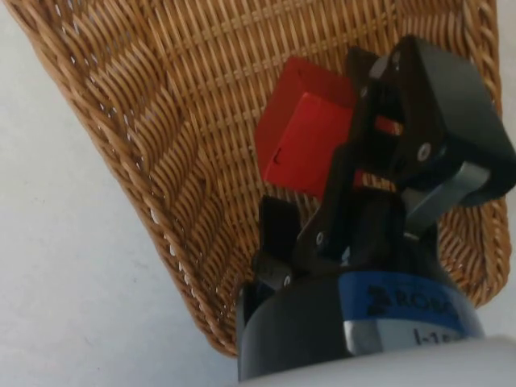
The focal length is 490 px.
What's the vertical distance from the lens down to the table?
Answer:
Around 27.3 cm.
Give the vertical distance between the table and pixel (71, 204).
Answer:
Around 0.0 cm.
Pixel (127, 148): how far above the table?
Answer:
Around 5.8 cm.
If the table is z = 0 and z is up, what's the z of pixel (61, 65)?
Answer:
Around 5.8 cm.
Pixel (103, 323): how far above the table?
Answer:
Around 0.0 cm.
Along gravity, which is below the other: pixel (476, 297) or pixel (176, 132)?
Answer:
Pixel (176, 132).
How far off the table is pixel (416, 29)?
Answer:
Around 2.4 cm.
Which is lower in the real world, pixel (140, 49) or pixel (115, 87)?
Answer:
Pixel (140, 49).
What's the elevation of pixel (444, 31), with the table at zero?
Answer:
Around 4.5 cm.
